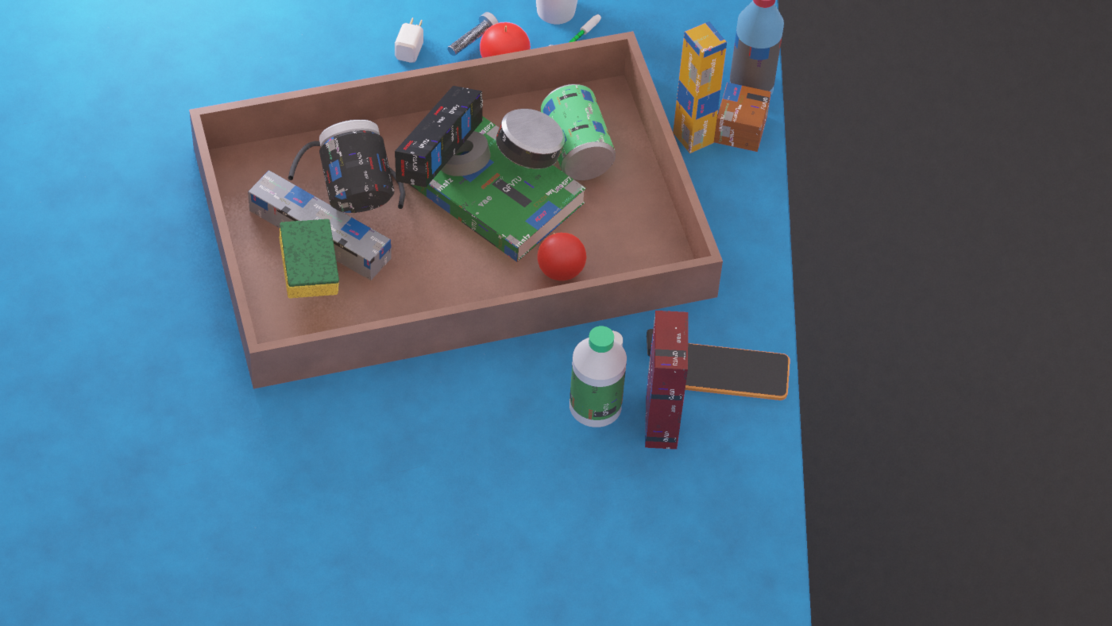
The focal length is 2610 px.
Input: What's the range from the camera to the plug near (409, 42) (meters)? Round it. Format: JSON
Output: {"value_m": 3.5}
Input: How much distance separates the camera from point (614, 392) (meters)? Round it. Format: JSON
Output: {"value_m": 3.1}
Input: Is the box near (699, 86) more than 5 metres from where the picture was taken? Format: JSON
Output: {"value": false}
